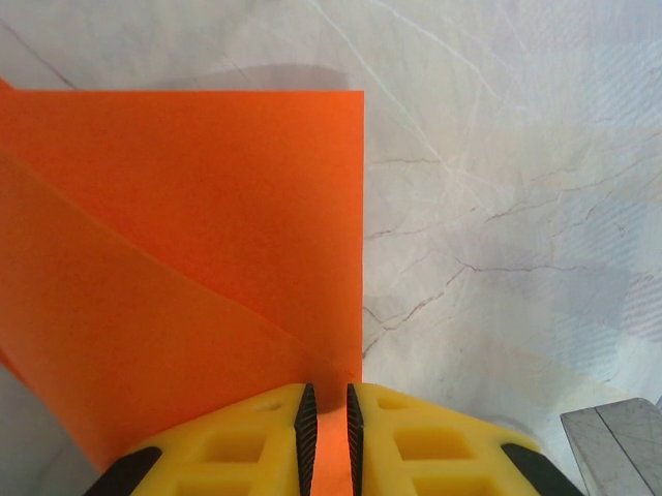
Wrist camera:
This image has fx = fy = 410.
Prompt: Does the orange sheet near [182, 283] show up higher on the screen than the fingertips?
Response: yes

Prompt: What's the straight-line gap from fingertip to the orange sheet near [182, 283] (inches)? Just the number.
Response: 1.8

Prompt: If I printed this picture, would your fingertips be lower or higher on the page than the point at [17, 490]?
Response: higher

